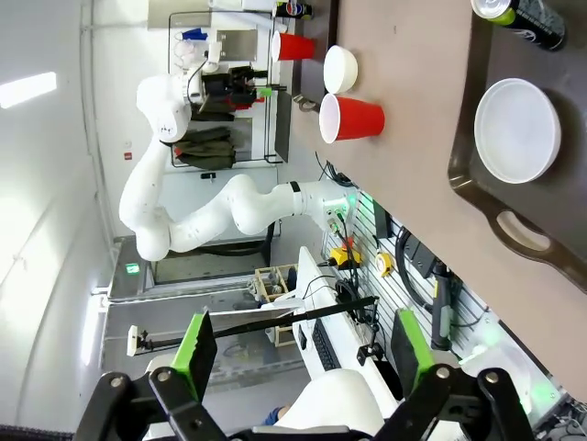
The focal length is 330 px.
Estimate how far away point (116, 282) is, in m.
3.894
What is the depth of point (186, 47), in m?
3.301
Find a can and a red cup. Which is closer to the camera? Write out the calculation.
Can: at (530, 18), depth ≈ 20.4 cm
Red cup: at (347, 118), depth ≈ 58.3 cm
Depths: 20.4 < 58.3
Closer to the camera: can
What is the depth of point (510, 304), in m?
0.370
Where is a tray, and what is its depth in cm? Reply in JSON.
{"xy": [548, 206], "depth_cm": 30.4}
